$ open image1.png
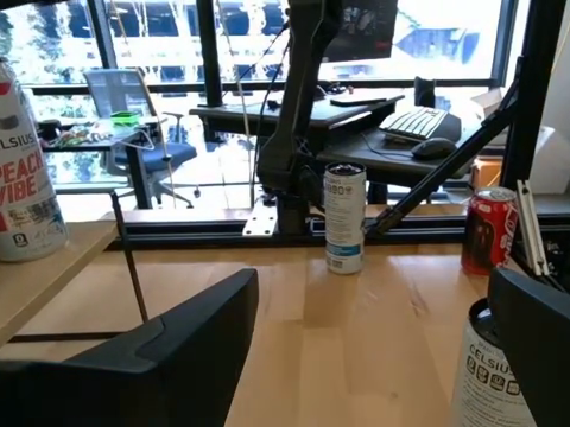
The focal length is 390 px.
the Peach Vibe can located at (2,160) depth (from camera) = 28 cm
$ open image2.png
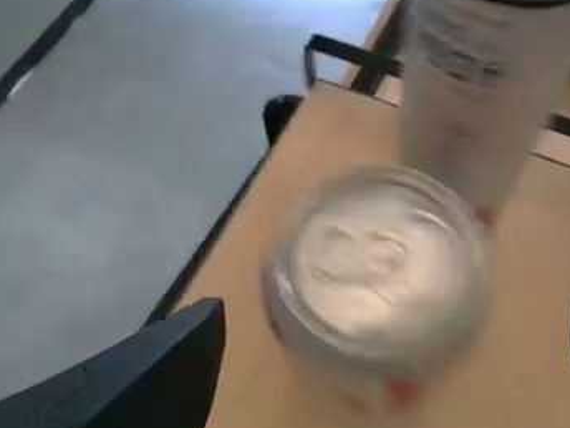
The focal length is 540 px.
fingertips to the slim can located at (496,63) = right by 3 cm, up by 5 cm, forward by 6 cm
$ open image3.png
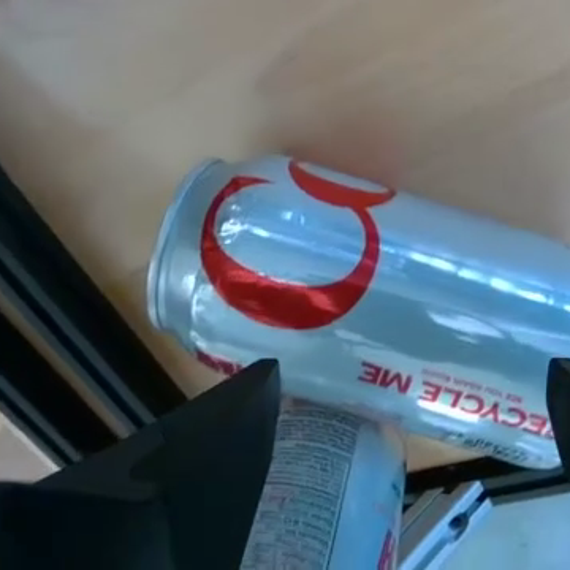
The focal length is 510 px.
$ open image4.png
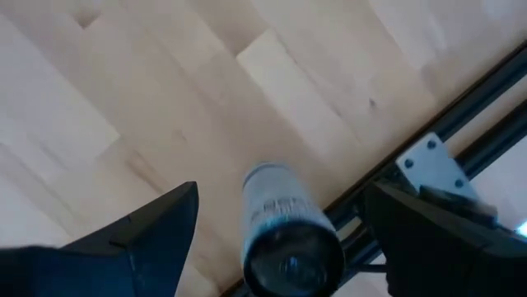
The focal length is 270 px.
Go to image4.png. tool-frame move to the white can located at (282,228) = left by 0 cm, down by 3 cm, forward by 2 cm
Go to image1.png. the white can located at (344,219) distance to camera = 53 cm
